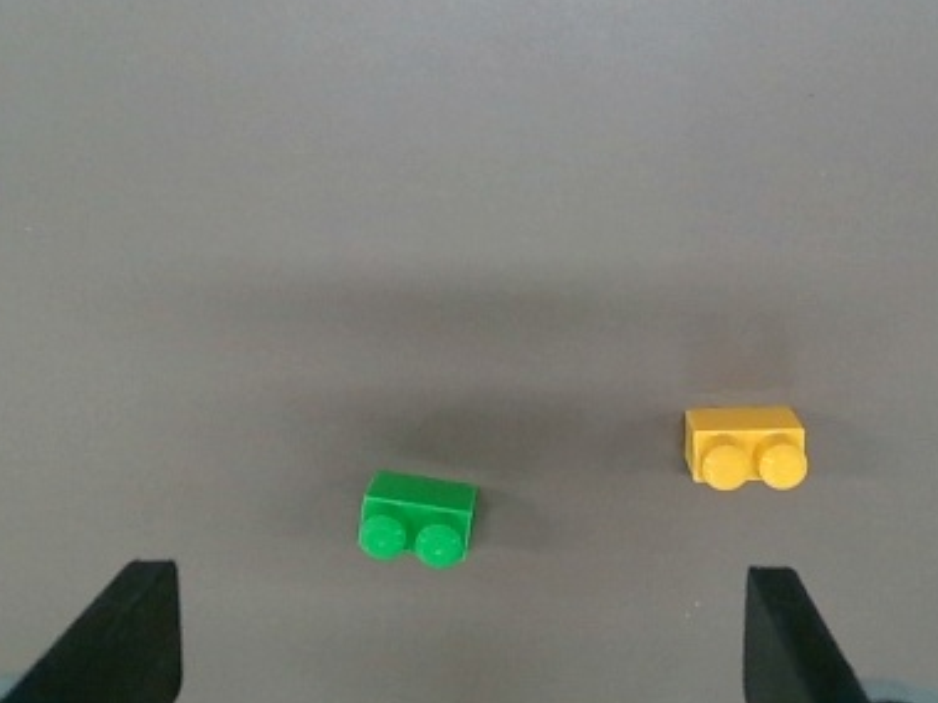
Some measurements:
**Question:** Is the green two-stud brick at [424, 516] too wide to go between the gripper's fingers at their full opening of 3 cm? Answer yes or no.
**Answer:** yes

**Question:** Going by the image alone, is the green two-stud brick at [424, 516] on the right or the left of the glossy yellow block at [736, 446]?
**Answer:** left

